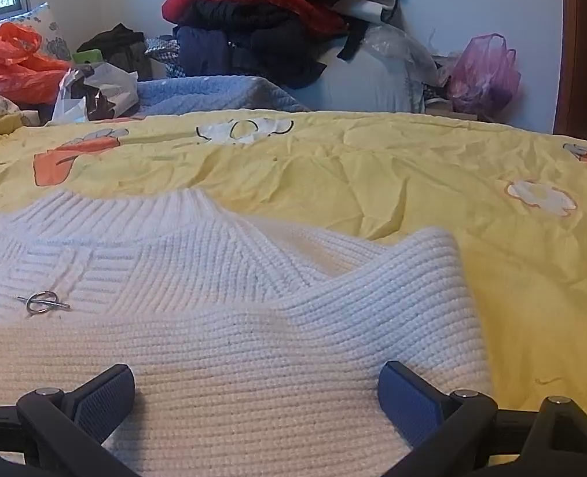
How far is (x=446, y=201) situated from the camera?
27.9cm

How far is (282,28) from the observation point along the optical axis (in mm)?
1366

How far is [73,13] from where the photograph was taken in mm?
2145

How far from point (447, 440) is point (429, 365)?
0.072 metres

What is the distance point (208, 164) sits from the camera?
1.146ft

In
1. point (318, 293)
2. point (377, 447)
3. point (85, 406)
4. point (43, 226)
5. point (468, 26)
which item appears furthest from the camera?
point (468, 26)

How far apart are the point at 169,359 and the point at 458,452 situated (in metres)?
0.121

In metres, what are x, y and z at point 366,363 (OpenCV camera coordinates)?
(0.027, 0.045, 0.153)

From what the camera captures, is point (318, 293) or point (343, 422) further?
point (318, 293)

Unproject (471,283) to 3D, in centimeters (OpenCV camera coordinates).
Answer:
(9.1, 2.2, 20.6)

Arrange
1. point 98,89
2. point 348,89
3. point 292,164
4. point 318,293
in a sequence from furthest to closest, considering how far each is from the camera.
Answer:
1. point 348,89
2. point 98,89
3. point 292,164
4. point 318,293

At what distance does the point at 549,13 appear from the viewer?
152.5 cm

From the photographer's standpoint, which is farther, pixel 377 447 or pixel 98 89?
pixel 98 89

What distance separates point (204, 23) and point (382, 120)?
1206mm

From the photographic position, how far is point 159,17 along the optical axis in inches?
87.64

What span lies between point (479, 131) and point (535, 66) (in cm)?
171.8

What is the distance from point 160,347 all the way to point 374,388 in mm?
86

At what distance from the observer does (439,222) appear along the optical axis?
25.9 centimetres

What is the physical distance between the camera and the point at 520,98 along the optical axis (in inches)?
69.67

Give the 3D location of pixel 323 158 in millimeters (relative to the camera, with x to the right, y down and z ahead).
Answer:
(24, -65, 344)

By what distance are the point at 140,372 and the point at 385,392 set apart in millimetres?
92

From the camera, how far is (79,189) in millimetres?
336

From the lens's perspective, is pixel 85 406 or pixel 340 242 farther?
pixel 340 242
